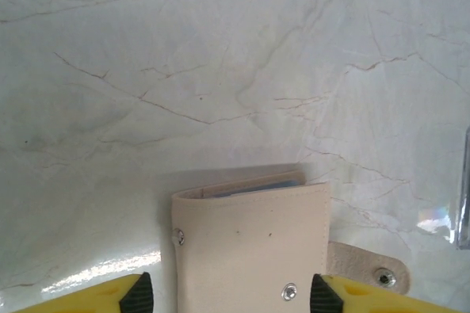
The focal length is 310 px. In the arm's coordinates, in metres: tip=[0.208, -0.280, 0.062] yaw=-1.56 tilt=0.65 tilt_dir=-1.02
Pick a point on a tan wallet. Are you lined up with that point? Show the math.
Tan wallet: at (250, 244)
Where the gripper would land, going straight down: (183, 254)
Error right in the picture ≈ 0.028 m
Error up in the picture ≈ 0.000 m
Picture right, in the arm's axes = (cos(yaw), sin(yaw)) = (cos(-1.56), sin(-1.56)) = (0.011, -1.000)
Picture up, in the arm's axes = (-sin(yaw), cos(yaw)) = (1.000, 0.011)
Move = error right × picture right + error up × picture up = 0.028 × (0.011, -1.000) + 0.000 × (1.000, 0.011) = (0.000, -0.028) m
Target = tip + move = (0.208, -0.280) + (0.000, -0.028) = (0.208, -0.308) m
Distance to move = √(0.000² + (-0.028)²) = 0.028 m
Lined up (within 0.02 m)? 0.028 ≥ 0.02, so no
